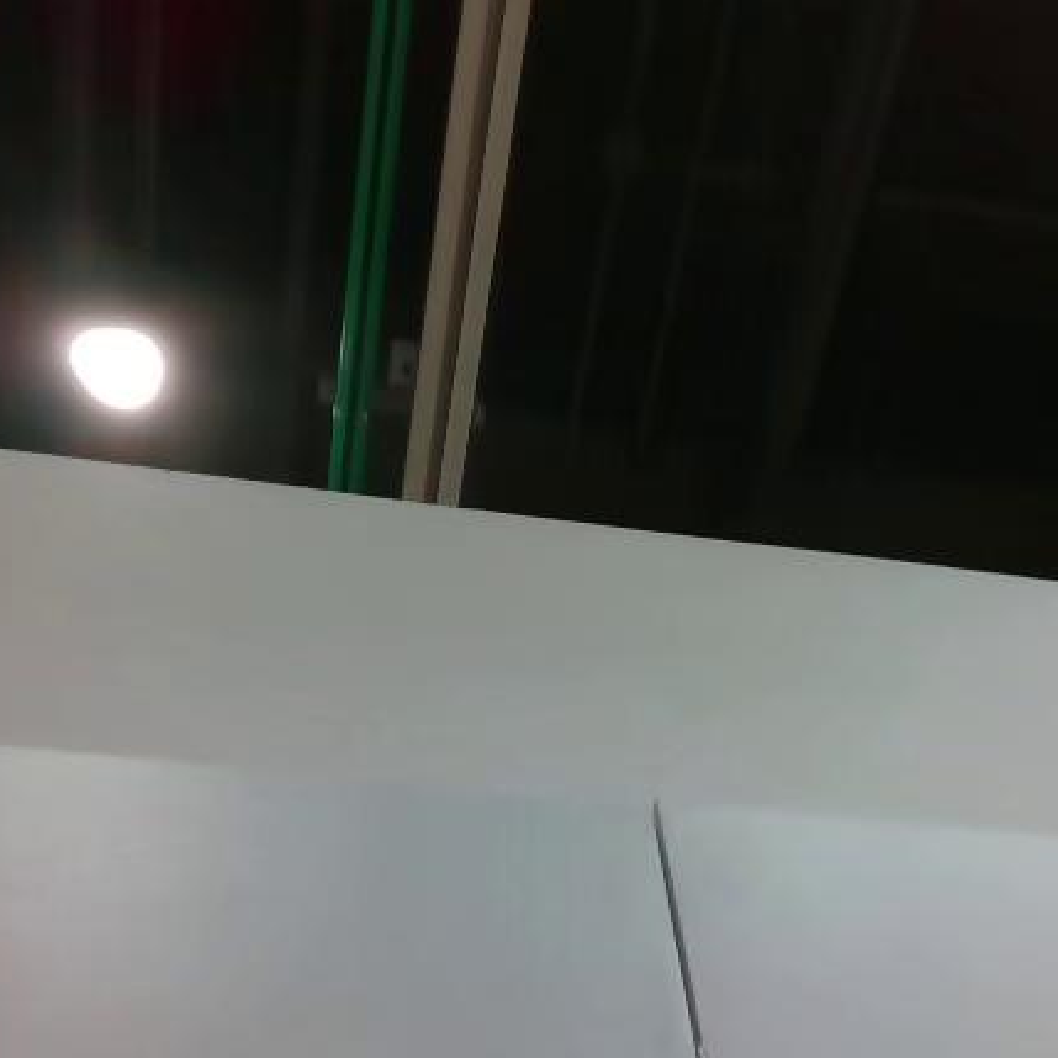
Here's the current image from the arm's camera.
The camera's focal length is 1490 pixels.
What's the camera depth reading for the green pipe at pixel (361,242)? About 2.25 m
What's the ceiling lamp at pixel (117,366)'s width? About 0.15 m
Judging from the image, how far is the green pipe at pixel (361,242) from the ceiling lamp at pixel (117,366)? About 0.43 m
